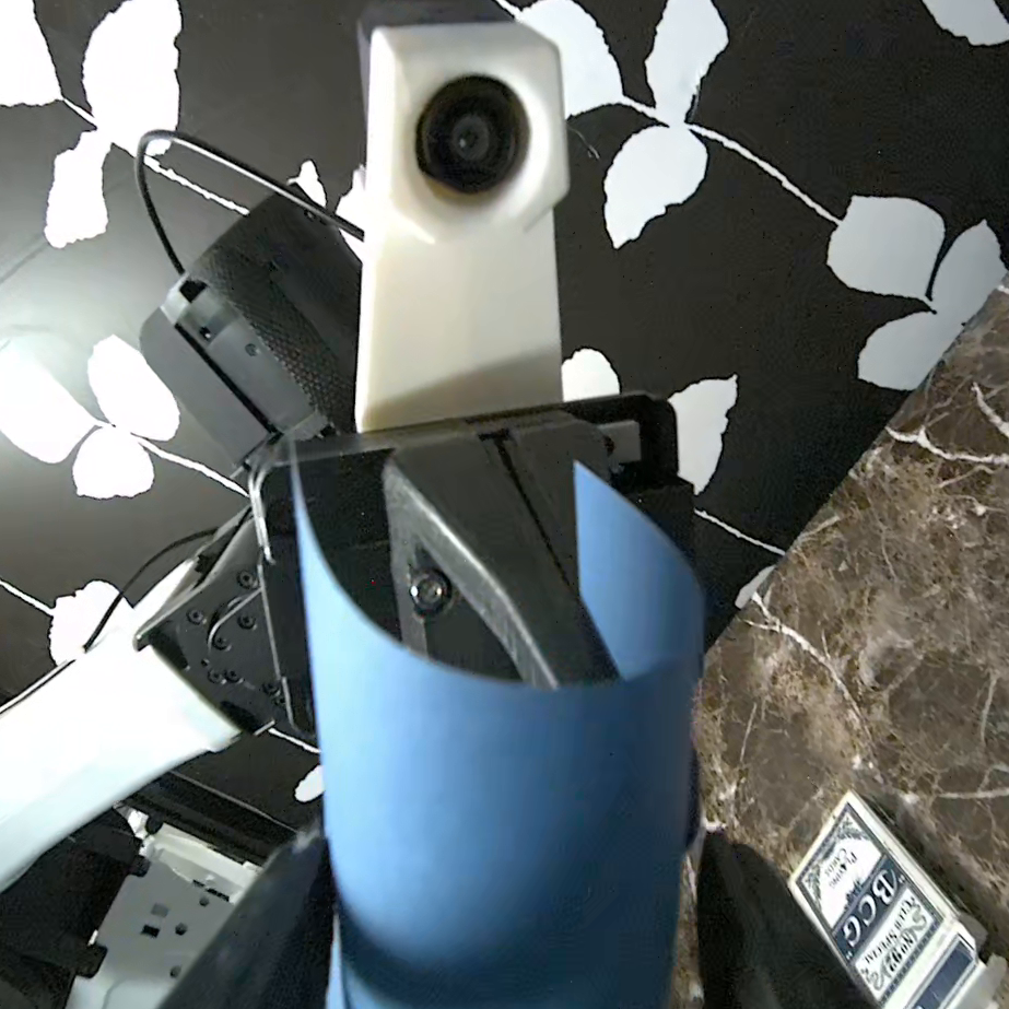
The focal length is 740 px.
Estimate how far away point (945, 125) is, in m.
0.549
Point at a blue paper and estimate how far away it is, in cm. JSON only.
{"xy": [553, 872], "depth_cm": 7.3}
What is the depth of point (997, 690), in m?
0.387
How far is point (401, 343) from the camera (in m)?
0.149
